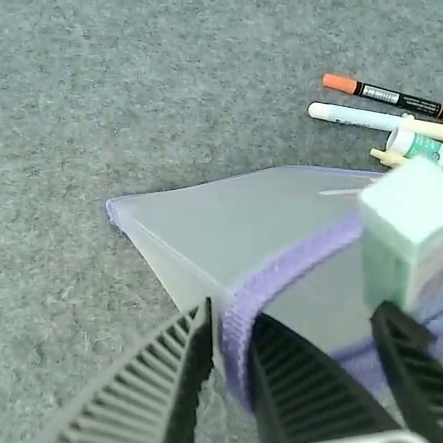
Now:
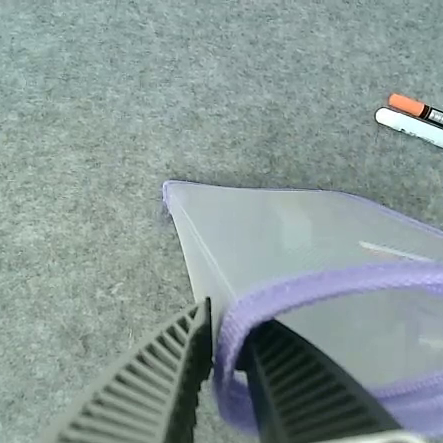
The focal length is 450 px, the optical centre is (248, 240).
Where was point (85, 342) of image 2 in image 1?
[40, 350]
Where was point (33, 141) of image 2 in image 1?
out of view
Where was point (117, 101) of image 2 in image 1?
[51, 107]
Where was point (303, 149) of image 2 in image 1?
[243, 135]
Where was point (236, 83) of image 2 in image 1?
[170, 77]
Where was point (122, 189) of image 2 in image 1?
[64, 193]
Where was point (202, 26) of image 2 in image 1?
[130, 25]
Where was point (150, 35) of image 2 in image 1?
[78, 38]
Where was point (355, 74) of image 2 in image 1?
[287, 57]
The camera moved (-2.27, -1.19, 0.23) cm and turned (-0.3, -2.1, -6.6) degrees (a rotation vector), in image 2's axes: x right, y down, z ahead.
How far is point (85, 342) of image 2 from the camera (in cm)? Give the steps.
Match in image 1: (40, 350)
Lens distortion: small
Corrected for the turn = (40, 350) rotated by (0.3, 2.1, 6.6) degrees = (49, 322)
Shift in x = 49 - 85 = -36 px
Pixels from centre = 49 - 248 = -199 px
Depth = (focal length × move right - pixels from centre × move ahead) / shift = (450 × (-2.27) - (-199) × 0.23) / (-36) = (-1021.5 - (-45.77)) / (-36) = -975.73 / (-36) = 27.1 cm
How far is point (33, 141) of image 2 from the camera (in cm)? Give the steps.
Match in image 1: out of view, so can't triangulate
Depth ≈ 30.0 cm
